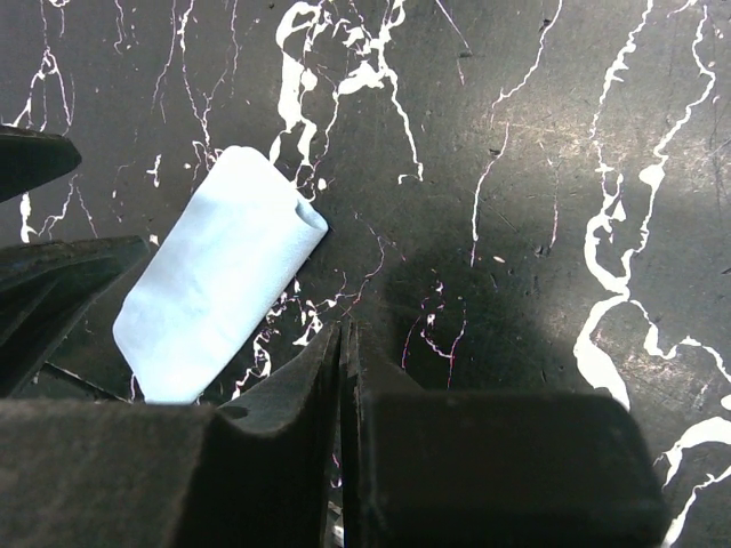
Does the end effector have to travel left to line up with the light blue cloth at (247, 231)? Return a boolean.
true
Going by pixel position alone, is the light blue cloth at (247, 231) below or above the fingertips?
above
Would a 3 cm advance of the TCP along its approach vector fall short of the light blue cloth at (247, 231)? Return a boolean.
true
